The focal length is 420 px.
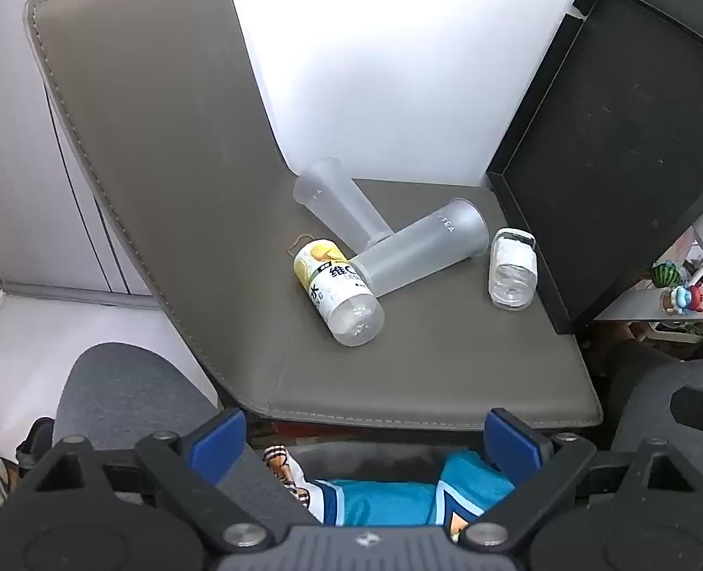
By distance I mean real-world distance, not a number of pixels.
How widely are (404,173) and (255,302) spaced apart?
392 mm

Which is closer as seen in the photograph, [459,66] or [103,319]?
[459,66]

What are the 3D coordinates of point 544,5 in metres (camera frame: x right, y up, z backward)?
(0.275, 0.419, -0.455)

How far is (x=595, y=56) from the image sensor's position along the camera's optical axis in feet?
1.47

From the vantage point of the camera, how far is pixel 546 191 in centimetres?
58.1

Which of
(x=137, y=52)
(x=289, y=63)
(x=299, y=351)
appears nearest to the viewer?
(x=137, y=52)

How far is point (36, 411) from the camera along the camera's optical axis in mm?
742

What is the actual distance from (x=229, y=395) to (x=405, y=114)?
1.625 ft

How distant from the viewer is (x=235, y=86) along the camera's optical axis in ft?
1.48

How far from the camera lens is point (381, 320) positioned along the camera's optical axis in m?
0.46

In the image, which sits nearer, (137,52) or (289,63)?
(137,52)

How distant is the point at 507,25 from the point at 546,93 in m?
0.13

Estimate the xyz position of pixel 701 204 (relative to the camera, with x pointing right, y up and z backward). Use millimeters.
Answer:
(359, 92, -307)

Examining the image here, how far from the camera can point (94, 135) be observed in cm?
21.0

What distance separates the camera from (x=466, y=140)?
0.65 m

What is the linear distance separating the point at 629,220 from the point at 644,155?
0.09 m

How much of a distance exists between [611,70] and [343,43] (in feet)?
1.25

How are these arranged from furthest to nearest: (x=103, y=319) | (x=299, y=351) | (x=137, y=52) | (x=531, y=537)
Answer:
(x=103, y=319), (x=299, y=351), (x=137, y=52), (x=531, y=537)

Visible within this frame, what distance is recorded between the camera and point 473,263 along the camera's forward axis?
566mm

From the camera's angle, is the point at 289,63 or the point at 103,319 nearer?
the point at 289,63

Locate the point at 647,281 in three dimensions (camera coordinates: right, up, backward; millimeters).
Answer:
(368, 12, -420)

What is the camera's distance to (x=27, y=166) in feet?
2.15

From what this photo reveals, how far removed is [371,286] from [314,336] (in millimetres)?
89
